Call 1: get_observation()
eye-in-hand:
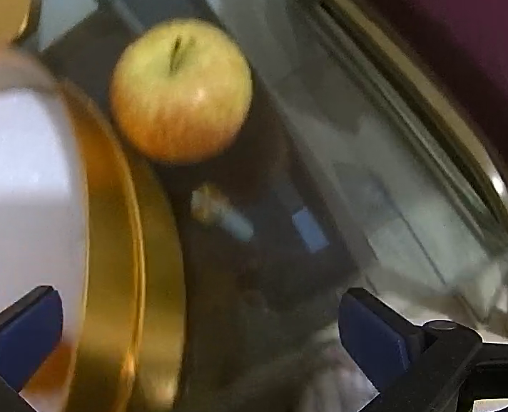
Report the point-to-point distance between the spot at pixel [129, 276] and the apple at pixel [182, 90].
They're about 9.9 centimeters apart.
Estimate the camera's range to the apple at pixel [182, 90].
About 26.3 centimeters from the camera.
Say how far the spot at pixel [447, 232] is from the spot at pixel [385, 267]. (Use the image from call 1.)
They're about 4.2 centimeters apart.
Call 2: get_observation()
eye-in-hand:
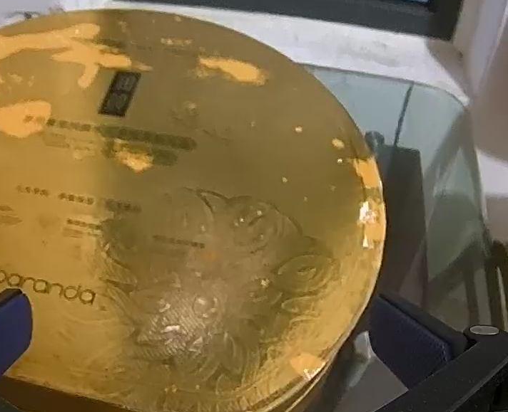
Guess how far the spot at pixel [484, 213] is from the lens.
It's 50.8 centimeters away.
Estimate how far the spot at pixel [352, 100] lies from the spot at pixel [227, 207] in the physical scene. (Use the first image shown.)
Best guess: 10.7 centimeters.
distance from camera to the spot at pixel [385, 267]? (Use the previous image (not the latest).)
27.8 centimeters or so.
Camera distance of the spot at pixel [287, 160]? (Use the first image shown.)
Around 31.4 centimeters.
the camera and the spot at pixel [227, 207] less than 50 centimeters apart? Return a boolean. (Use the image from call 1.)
true
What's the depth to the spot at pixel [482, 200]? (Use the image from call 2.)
The depth is 51.9 centimeters.
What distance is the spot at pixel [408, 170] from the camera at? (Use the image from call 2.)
That's 53.4 centimeters.
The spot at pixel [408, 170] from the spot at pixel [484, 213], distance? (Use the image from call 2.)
I'd say 9.1 centimeters.
